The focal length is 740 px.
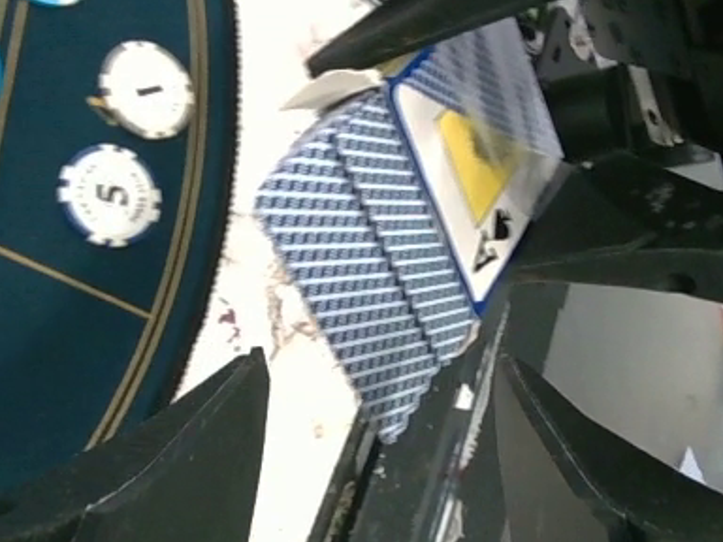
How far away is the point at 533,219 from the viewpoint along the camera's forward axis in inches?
8.42

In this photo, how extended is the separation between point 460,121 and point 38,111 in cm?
17.2

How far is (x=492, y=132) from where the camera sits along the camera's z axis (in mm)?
202

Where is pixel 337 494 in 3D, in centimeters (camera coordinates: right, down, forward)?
(-1.2, 11.4, 37.6)

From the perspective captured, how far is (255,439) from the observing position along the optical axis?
0.450 feet

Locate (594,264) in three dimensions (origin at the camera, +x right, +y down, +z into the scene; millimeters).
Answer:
(62, -2, 191)

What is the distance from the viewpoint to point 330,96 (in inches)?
7.62

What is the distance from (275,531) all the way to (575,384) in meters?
0.284

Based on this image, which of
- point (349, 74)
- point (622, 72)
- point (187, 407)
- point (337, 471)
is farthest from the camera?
point (337, 471)

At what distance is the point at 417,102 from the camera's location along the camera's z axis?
170 millimetres

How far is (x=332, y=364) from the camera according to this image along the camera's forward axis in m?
0.379

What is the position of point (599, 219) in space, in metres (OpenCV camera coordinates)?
(0.065, -0.014, 0.199)

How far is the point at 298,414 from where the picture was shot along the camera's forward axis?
1.182 feet

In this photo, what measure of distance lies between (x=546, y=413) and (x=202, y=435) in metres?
0.050

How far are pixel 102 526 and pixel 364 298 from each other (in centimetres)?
9.0

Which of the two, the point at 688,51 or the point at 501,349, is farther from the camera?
the point at 501,349

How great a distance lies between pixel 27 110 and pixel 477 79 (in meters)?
0.173

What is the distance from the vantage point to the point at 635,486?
7.9 centimetres

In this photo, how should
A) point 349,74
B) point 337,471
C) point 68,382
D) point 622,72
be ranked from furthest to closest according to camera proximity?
point 337,471 > point 68,382 > point 622,72 > point 349,74

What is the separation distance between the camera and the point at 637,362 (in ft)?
2.047

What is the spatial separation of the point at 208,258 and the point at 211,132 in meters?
0.057

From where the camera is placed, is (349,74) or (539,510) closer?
(539,510)

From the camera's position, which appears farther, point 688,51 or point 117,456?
point 688,51
